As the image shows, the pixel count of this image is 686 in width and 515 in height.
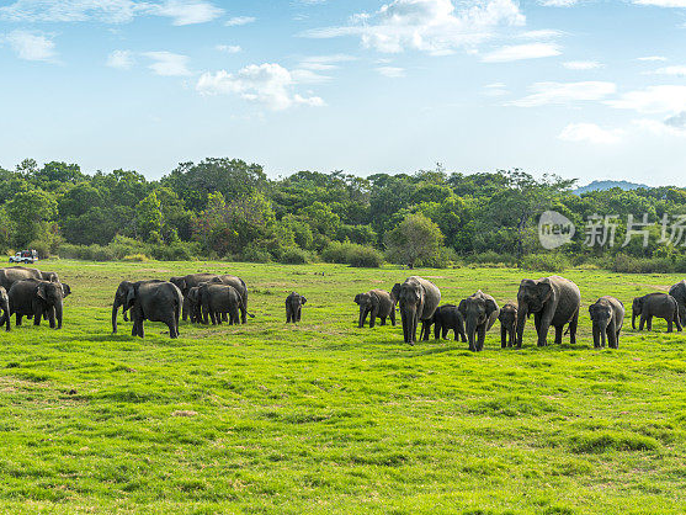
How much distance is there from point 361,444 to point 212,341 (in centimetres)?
1331

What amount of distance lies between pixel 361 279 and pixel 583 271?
104 feet

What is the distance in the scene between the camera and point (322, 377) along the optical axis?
18.8 meters

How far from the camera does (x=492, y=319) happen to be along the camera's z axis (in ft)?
84.9

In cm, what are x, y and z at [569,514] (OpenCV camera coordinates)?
(310, 352, 1010)

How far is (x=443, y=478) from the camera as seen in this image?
11694mm

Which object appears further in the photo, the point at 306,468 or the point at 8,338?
the point at 8,338

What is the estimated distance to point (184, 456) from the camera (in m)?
12.3

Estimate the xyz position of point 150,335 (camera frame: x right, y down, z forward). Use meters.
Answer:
(-7.10, 2.89, 26.36)

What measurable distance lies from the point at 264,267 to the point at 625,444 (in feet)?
197

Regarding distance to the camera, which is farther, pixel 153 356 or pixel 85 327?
pixel 85 327

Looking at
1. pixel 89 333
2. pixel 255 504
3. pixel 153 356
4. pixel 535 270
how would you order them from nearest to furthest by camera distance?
1. pixel 255 504
2. pixel 153 356
3. pixel 89 333
4. pixel 535 270

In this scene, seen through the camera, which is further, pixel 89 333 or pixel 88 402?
pixel 89 333

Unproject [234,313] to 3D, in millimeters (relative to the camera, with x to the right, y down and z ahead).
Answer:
(-4698, 2425, 30979)

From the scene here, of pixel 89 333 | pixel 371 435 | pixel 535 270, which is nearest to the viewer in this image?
pixel 371 435

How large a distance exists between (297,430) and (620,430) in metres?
6.24

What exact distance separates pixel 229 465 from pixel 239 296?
64.5 feet

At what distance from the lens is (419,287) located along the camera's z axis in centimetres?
2668

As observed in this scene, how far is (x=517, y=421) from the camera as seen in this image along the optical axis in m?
15.1

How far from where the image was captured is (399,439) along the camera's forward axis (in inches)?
528

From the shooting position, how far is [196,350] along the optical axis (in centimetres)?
2299

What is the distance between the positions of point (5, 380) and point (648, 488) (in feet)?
47.6

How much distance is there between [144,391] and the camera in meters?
16.2
